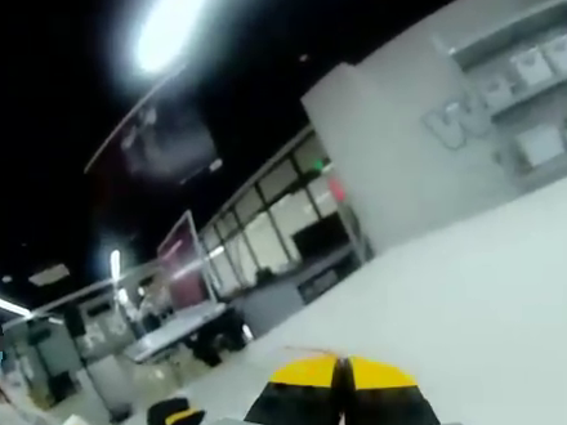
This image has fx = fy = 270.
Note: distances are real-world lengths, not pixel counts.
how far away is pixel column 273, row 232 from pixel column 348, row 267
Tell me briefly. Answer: The distance is about 2.18 m.
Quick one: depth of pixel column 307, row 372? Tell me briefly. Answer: About 0.09 m from the camera.
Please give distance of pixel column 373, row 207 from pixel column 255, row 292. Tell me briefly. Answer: Approximately 1.50 m.
